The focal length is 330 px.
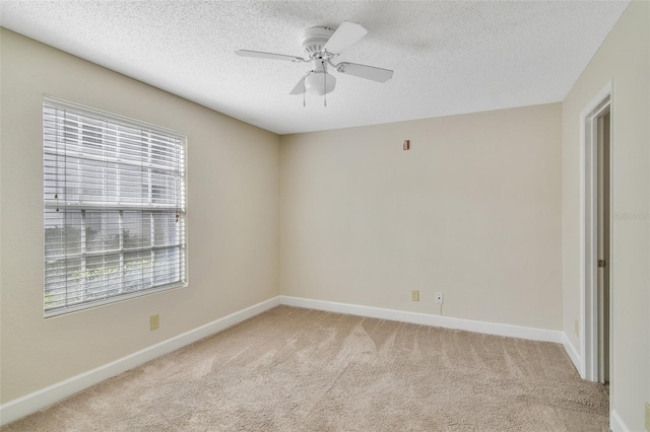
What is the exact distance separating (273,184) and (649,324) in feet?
12.3

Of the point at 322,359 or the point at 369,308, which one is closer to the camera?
the point at 322,359

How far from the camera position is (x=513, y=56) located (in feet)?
7.30

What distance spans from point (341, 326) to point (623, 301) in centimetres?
252

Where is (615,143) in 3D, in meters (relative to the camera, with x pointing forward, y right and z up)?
(1.82, 1.61, 0.40)

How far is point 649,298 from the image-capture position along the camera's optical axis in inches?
58.0

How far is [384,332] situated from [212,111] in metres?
2.94

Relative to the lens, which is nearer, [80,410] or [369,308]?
[80,410]

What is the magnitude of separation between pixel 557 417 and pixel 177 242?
10.3 feet

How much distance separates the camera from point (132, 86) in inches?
104

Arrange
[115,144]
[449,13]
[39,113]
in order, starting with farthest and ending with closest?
[115,144], [39,113], [449,13]

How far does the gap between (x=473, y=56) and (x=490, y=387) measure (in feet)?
7.63

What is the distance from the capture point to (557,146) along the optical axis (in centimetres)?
317

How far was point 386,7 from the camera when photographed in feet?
5.57

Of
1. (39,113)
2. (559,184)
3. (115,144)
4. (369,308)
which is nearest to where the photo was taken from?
(39,113)

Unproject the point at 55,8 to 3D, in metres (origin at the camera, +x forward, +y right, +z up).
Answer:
(1.73, -1.41, 1.09)

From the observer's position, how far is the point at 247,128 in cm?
393

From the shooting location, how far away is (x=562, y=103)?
3145 mm

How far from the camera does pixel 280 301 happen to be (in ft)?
14.9

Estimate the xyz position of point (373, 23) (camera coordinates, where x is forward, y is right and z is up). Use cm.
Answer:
(185, 27, 108)

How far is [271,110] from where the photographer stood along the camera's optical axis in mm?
3391

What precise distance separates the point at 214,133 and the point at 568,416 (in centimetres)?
368

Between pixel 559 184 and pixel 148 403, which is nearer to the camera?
pixel 148 403
